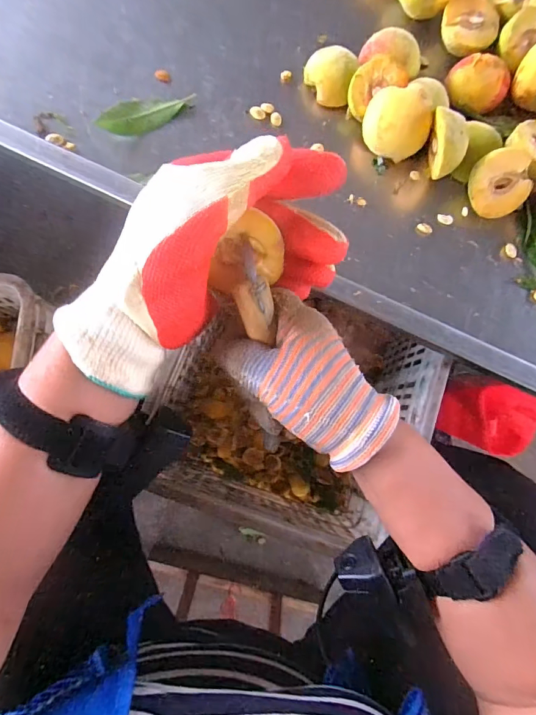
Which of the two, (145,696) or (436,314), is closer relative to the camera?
(145,696)

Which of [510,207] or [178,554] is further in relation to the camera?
[178,554]

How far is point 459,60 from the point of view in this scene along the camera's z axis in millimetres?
416

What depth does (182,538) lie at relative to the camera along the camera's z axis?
2.419ft

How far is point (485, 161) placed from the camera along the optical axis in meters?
0.380

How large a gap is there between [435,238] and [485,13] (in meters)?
0.244

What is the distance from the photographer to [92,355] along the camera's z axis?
0.220 metres

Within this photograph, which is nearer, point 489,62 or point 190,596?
point 489,62

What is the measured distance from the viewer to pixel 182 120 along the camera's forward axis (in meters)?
0.410

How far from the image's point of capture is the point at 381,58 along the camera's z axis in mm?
382

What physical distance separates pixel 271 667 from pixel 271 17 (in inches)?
25.78

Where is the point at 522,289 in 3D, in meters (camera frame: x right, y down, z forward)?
(0.264, -0.070, 0.406)

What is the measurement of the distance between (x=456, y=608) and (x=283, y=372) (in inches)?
7.03

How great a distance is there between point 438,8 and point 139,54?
32.2 cm

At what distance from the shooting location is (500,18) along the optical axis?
421 mm

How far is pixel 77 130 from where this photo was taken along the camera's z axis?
399 mm

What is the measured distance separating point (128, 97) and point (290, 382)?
14.44 inches

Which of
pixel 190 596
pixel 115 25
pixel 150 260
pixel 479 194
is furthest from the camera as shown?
pixel 190 596

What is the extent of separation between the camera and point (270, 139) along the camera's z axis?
219mm

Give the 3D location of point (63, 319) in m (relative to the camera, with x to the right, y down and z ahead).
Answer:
(-0.115, -0.021, 0.221)

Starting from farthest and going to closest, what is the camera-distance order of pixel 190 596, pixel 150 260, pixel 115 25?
pixel 190 596 → pixel 115 25 → pixel 150 260

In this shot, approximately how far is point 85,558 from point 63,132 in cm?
42.0

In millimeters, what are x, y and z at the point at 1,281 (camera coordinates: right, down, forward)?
(-331, -94, 487)
